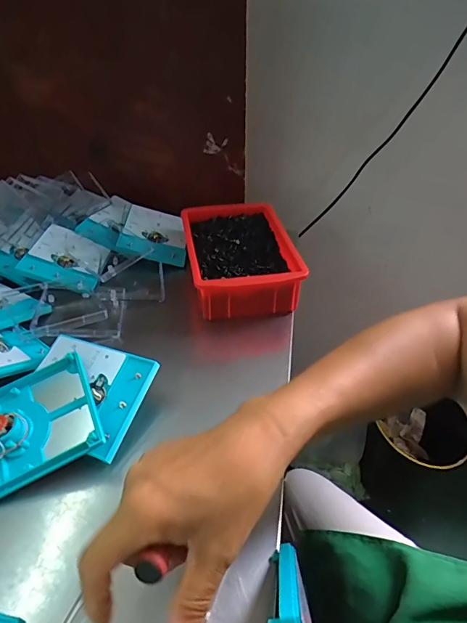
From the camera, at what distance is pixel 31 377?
14.99 inches

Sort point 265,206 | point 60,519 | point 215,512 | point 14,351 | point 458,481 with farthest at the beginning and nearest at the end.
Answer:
point 458,481
point 265,206
point 14,351
point 60,519
point 215,512

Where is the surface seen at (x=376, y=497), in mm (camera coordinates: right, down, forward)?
(381, 495, 1085)

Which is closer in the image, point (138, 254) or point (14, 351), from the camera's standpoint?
point (14, 351)

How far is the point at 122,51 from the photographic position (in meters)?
0.54

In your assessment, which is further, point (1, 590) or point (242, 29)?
point (242, 29)

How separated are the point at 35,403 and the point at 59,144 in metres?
0.46

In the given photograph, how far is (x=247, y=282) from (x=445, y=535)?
1.00m

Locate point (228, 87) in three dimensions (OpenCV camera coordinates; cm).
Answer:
(-0.7, -30.0, 54.8)

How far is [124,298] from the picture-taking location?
51.9 centimetres

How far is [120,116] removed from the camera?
586 mm

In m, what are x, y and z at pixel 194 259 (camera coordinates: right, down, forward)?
(-0.048, -0.064, 0.501)

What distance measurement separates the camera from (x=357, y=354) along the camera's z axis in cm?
28.9

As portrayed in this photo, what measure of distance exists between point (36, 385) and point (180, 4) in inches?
19.05

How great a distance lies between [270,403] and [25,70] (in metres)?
0.60

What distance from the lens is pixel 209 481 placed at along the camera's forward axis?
0.22m

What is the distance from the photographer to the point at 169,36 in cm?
53.5

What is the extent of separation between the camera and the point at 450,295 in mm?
987

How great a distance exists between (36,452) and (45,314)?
20.7 centimetres

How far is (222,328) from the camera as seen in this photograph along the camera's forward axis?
0.50 metres

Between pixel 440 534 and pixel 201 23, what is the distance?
123.2cm

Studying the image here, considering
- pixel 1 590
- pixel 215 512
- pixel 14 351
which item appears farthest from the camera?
pixel 14 351

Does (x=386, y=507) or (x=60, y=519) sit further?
(x=386, y=507)
